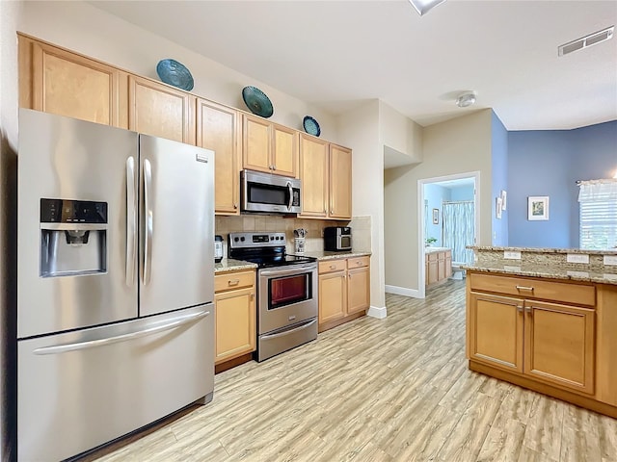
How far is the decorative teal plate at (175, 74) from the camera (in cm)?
239.6
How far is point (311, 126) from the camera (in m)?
3.655
